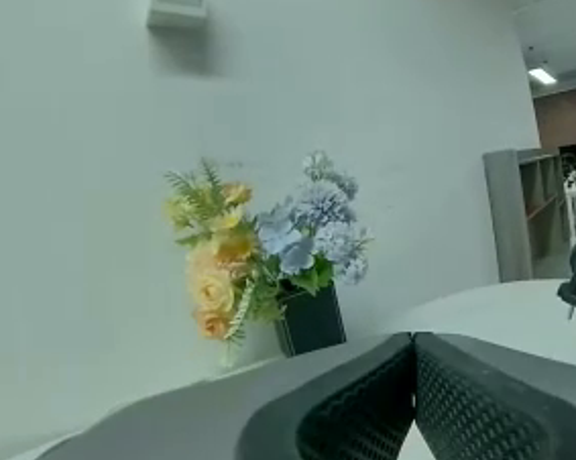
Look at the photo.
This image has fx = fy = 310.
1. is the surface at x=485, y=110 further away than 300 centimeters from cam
No
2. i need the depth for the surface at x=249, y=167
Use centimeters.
Around 55 centimeters.
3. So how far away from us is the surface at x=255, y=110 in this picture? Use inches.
The depth is 22 inches.
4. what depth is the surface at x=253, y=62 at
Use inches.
That's 21 inches.
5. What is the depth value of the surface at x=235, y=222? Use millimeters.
The camera is 339 millimeters from the surface at x=235, y=222.
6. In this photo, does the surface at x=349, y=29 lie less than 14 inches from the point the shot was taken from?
No
